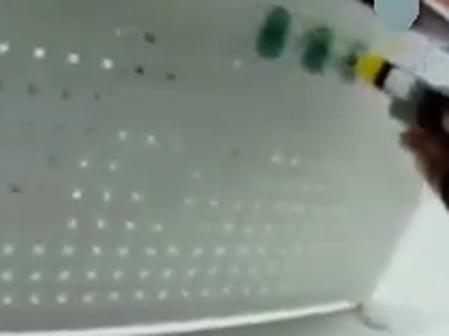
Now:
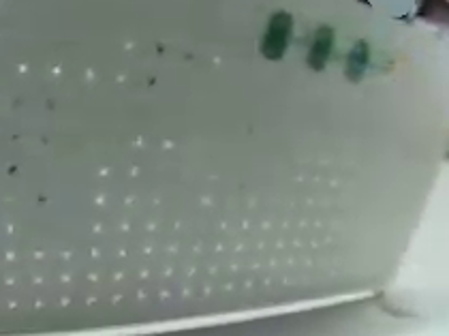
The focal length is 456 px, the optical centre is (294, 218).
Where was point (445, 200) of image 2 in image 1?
[430, 213]
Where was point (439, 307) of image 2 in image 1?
[418, 321]
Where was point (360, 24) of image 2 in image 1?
[357, 27]
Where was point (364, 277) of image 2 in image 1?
[344, 287]
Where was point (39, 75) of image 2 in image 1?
[21, 57]
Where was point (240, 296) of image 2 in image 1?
[217, 301]
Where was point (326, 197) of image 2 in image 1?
[311, 204]
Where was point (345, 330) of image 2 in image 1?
out of view
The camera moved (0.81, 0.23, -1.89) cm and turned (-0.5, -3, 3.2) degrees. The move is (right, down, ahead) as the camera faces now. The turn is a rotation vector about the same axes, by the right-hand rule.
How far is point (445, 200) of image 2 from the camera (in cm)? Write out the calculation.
Match in image 1: (430, 213)
Lens distortion: too large to triangulate
Depth by eye ≈ 138.0 cm
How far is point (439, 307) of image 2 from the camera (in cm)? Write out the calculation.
Match in image 1: (418, 321)
Lens distortion: too large to triangulate
Depth by eye ≈ 70.2 cm
